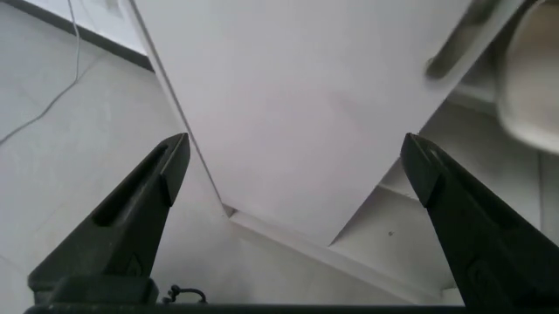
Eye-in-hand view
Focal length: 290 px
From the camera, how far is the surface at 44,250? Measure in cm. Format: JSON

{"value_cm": 67.6}

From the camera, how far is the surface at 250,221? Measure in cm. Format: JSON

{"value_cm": 67.7}

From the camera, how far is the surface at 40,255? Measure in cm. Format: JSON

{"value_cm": 67.2}

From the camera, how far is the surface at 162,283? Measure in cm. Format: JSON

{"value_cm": 63.6}

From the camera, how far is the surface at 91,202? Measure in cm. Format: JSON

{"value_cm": 72.4}

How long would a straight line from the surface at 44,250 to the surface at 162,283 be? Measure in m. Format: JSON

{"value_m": 0.307}

